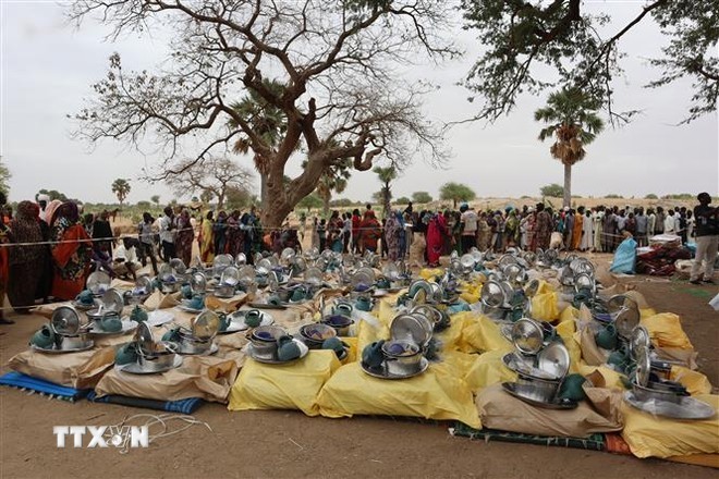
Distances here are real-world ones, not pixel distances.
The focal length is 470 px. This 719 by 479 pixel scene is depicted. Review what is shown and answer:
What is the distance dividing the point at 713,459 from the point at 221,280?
5.84 metres

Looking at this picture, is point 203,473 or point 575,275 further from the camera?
point 575,275

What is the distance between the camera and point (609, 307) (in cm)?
539

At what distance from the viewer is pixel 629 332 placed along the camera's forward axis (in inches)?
178

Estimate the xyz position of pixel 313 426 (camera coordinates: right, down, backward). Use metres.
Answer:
(-0.34, 1.38, -3.49)

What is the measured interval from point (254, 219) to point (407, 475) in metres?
9.72

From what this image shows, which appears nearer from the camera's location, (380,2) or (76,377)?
(76,377)

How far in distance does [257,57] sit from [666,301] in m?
11.0

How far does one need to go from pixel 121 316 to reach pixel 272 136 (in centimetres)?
1169

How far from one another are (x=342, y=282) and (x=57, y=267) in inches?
170

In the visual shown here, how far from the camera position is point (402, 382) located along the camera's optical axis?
11.7 feet

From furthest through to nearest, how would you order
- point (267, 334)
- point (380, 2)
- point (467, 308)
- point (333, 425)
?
point (380, 2)
point (467, 308)
point (267, 334)
point (333, 425)

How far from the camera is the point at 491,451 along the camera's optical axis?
10.4 ft

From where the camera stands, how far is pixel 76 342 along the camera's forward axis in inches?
171

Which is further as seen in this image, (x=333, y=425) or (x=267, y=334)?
(x=267, y=334)

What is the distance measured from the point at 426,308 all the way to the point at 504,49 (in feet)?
15.9

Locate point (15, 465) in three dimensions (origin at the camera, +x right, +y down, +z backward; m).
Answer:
(-2.17, 1.43, -2.98)

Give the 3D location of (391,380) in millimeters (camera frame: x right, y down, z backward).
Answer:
(243, 1066, -3568)

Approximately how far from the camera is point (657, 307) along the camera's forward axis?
24.8 ft

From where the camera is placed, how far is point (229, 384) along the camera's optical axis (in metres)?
3.94

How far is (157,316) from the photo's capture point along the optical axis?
18.1 ft

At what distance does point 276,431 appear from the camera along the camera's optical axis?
3.42m

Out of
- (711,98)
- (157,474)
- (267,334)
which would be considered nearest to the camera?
(157,474)
